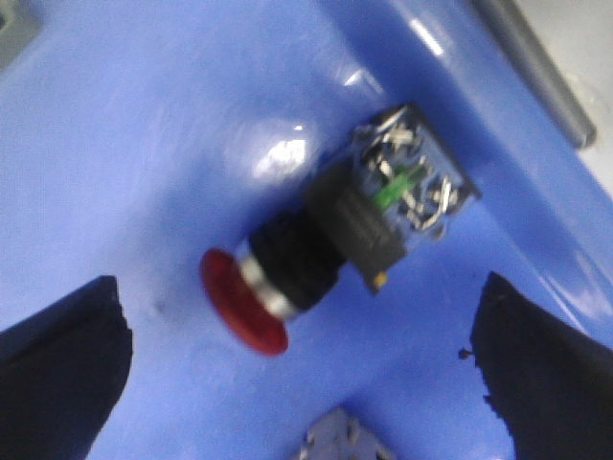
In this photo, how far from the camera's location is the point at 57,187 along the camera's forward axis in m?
0.165

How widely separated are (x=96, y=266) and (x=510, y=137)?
14.3 cm

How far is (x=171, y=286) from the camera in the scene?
0.554 feet

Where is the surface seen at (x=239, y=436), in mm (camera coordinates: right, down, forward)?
(-25, 84, 175)

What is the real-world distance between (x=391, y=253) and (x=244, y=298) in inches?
1.70

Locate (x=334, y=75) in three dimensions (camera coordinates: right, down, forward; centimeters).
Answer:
(0.9, -4.3, 15.1)

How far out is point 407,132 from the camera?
0.408 feet

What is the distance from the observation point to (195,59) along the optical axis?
0.154m

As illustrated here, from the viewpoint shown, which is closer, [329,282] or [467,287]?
[329,282]

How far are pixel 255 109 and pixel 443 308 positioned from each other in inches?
3.68

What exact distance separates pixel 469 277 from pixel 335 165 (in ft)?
0.223

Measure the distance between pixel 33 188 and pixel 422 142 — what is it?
133mm

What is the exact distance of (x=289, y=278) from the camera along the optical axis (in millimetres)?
131

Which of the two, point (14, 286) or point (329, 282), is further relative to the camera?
point (14, 286)

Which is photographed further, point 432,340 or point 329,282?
point 432,340

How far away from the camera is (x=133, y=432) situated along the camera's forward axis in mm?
180

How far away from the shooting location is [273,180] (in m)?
0.159

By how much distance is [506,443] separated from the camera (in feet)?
0.564

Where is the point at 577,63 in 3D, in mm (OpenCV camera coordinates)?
(85, -46, 150)

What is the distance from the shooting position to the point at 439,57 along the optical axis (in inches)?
4.98

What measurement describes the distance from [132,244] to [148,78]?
0.190 ft
